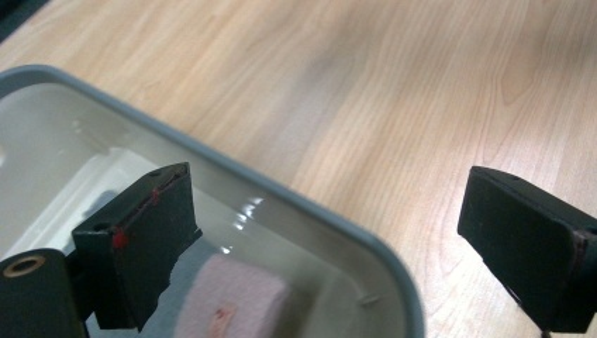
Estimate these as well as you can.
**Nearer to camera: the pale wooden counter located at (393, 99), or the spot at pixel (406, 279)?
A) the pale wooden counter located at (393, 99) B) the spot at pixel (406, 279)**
B

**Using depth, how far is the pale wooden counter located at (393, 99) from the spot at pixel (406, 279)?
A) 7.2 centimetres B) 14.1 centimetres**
B

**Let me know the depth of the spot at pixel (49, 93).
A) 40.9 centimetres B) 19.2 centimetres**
B

